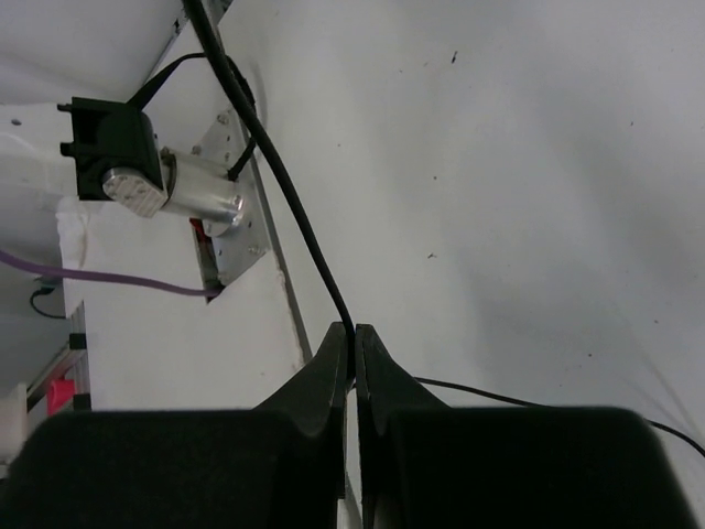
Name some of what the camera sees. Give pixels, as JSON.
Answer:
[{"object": "cable", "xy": [293, 204]}]

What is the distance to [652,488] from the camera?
0.030 meters

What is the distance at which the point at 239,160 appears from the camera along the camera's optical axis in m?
0.456

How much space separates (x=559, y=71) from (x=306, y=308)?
271 millimetres

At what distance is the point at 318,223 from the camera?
0.401 metres

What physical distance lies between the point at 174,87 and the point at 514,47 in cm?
50.5

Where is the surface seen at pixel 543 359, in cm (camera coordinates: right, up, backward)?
(11.1, -5.4, -26.1)

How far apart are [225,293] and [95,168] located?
182mm

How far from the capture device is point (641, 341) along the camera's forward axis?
22.9cm

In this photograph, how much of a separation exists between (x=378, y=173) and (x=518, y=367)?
0.187 meters

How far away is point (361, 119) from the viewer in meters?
0.377

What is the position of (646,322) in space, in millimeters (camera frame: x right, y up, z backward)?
(152, -28, -229)

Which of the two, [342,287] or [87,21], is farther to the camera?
[87,21]

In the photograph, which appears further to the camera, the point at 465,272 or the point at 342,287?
the point at 342,287

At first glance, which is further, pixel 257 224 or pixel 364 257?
pixel 257 224

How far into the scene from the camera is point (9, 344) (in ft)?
3.782

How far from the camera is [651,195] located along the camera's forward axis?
232mm

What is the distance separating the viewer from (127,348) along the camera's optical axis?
640 mm
